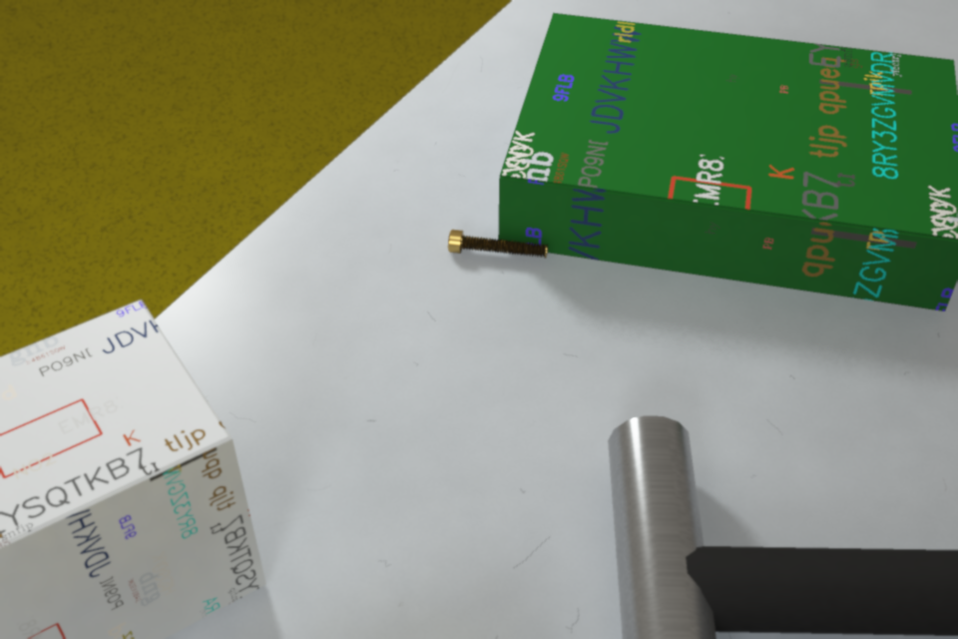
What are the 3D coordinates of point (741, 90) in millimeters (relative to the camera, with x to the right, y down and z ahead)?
(108, -94, 494)

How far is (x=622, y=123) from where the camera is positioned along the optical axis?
1.567ft

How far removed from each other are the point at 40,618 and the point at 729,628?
192 mm

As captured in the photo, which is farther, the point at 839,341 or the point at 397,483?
the point at 839,341

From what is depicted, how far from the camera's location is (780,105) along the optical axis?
19.14 inches

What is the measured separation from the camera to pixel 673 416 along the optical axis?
41.7 cm

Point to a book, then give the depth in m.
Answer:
[739, 160], 0.461 m

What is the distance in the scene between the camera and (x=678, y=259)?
0.464m

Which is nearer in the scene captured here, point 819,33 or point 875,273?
point 875,273

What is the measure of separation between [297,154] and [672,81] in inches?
55.78

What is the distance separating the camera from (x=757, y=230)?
0.446m

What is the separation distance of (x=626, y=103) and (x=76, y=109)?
64.51 inches

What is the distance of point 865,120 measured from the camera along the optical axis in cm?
47.9

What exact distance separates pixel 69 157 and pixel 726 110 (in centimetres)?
156.3

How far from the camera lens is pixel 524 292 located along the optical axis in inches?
18.15

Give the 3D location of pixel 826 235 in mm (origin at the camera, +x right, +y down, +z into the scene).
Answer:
(128, -31, 440)

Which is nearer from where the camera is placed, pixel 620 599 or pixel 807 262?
pixel 620 599

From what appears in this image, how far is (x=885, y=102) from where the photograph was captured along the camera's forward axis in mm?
488
